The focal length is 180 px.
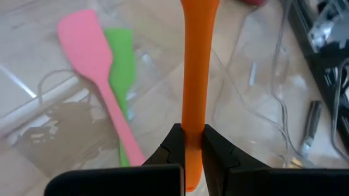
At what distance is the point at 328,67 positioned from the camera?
0.400 meters

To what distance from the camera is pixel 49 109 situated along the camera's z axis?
0.506 feet

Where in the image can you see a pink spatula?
(87, 46)

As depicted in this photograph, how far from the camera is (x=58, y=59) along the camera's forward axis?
6.26 inches

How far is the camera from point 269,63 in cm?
32.7

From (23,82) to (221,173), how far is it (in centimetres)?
17.2

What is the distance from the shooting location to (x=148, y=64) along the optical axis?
20.5 centimetres

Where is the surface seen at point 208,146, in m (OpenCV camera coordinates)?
(0.014, 0.021, 0.078)

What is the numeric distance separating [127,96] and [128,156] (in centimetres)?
6.3

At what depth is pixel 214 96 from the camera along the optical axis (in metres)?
0.254

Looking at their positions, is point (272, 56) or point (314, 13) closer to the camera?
point (272, 56)

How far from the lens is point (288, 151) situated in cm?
33.7

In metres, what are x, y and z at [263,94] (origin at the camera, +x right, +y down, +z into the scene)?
(0.156, -0.010, 0.312)

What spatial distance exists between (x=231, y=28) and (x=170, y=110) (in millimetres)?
173

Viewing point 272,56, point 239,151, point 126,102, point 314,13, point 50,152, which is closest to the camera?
point 239,151

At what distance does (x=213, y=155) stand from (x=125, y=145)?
134mm

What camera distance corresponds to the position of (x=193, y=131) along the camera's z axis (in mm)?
92

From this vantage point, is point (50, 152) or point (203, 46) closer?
point (203, 46)
